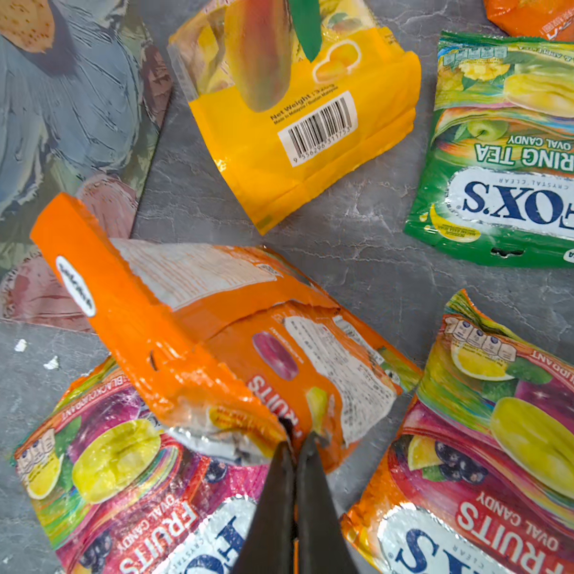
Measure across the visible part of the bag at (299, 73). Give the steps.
Actual size ≈ 13.3 cm
Opposite edges: (204, 139), (376, 22)
Apparent size = √((376 − 204)² + (139 − 22)²) = 208 px
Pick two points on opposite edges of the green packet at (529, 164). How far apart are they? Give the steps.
Actual size ≈ 15.7 cm
Opposite edges: (524, 266), (536, 38)
Apparent size = √((536 − 524)² + (266 − 38)²) = 228 px
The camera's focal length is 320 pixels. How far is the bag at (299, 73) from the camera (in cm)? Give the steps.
Distance from the camera = focal length × actual size ÷ apparent size = 320 × 13.3 ÷ 208 = 20.5 cm
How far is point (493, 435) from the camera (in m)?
0.166
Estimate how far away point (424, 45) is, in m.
0.274
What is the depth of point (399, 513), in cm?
16.6
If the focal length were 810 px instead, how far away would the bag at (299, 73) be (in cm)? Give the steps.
Distance from the camera = focal length × actual size ÷ apparent size = 810 × 13.3 ÷ 208 = 51.8 cm
